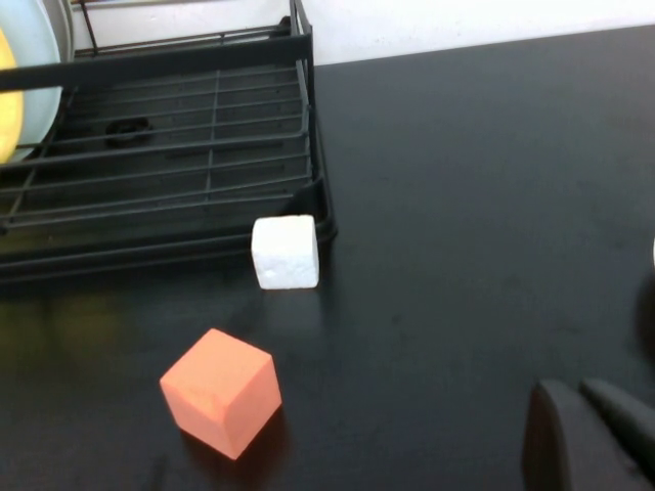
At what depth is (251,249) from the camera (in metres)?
0.394

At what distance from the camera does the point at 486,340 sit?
0.330 m

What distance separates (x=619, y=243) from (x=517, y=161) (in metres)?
0.100

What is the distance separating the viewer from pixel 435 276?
14.41 inches

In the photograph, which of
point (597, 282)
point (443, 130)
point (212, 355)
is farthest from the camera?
point (443, 130)

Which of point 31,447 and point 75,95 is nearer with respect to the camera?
point 31,447

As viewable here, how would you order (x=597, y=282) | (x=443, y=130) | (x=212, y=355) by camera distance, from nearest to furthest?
(x=212, y=355) < (x=597, y=282) < (x=443, y=130)

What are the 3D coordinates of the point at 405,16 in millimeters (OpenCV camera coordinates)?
(81, -246, 636)

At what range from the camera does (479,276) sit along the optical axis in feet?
1.194

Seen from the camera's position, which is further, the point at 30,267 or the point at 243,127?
the point at 243,127

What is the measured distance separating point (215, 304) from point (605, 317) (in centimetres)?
21.5

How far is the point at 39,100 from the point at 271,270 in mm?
243

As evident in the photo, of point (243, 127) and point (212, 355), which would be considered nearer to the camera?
point (212, 355)

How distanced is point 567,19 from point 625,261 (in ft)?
1.259

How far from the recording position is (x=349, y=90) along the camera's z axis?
54.1 cm

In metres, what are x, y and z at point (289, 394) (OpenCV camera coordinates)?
(-0.018, 0.068, 0.312)

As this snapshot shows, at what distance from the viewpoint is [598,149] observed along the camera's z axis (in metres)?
0.449

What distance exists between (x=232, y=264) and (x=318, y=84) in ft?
0.776

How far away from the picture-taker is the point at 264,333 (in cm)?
34.2

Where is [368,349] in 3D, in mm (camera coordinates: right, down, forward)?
(23, 48, 330)

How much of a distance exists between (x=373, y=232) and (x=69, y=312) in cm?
18.9

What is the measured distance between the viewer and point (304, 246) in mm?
353

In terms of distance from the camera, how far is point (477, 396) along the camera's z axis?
305 millimetres
